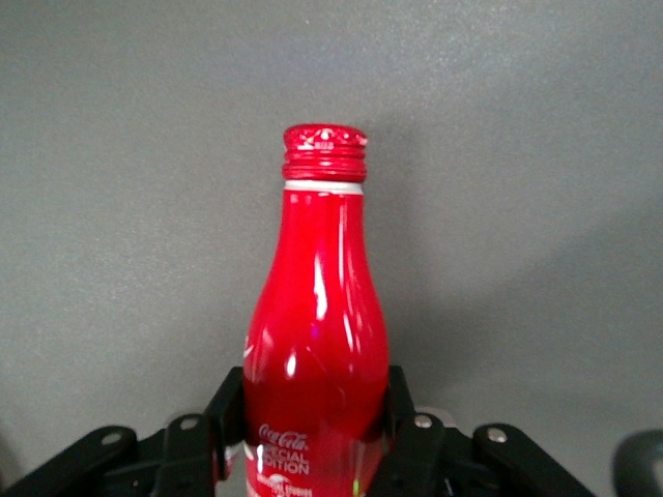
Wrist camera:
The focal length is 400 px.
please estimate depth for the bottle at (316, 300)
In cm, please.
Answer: approximately 11.8cm
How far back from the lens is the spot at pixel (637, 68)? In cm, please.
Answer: approximately 14.1cm
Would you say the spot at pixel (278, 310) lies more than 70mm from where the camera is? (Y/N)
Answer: Y
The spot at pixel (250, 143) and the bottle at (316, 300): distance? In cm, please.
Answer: approximately 7.2cm
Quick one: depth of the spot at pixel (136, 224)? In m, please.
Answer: approximately 0.162m
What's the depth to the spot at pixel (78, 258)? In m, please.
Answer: approximately 0.165m
